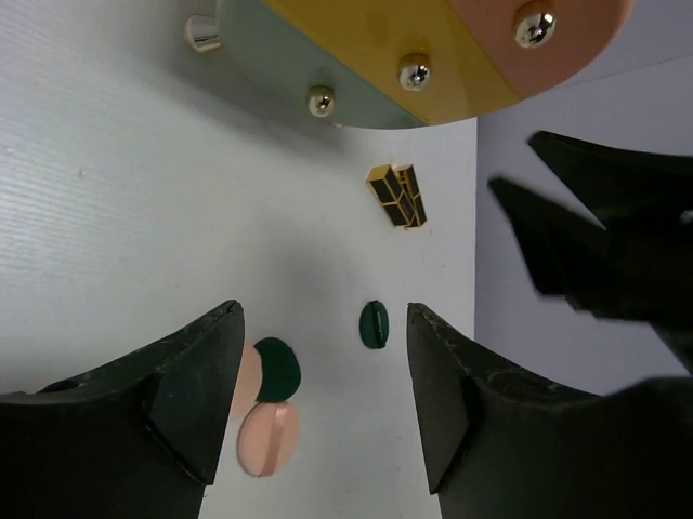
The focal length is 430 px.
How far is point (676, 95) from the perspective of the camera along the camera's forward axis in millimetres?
627

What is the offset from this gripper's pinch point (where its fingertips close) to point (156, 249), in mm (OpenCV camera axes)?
(-113, -26, 126)

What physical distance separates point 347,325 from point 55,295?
26.4 cm

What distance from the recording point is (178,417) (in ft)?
0.295

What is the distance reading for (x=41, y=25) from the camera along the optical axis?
0.228 metres

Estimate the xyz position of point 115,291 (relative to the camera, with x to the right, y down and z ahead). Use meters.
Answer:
(-0.134, 0.017, 0.254)

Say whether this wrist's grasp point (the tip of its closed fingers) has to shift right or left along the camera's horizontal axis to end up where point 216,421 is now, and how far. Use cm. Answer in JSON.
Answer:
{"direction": "left", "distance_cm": 2.8}

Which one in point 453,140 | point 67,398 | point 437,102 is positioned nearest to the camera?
point 67,398

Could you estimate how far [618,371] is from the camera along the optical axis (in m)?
0.627

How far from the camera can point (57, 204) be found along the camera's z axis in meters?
0.231

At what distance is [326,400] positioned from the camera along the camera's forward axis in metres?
0.403

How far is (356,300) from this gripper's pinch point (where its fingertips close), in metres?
0.299

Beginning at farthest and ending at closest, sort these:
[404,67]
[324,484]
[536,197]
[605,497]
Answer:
[324,484]
[404,67]
[536,197]
[605,497]

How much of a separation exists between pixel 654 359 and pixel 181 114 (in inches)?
27.01

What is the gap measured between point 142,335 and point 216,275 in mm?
67

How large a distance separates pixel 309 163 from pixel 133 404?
34.4cm

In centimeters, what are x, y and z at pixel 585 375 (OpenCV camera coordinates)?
(38.2, 17.4, 65.2)

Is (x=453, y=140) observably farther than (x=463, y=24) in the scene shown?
Yes

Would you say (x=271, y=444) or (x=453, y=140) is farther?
(x=453, y=140)

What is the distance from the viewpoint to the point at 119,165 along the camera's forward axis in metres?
0.258

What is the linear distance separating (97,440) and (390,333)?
44.9 centimetres

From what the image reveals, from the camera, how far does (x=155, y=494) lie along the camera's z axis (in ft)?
0.265

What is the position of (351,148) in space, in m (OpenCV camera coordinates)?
(0.014, -0.121, 0.448)

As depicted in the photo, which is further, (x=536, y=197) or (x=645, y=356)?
(x=645, y=356)

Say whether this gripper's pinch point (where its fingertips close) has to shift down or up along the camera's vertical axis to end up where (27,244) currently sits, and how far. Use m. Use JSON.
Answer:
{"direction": "up", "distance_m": 0.027}

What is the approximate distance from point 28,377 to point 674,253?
32.0 centimetres

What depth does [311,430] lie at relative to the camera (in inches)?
15.16
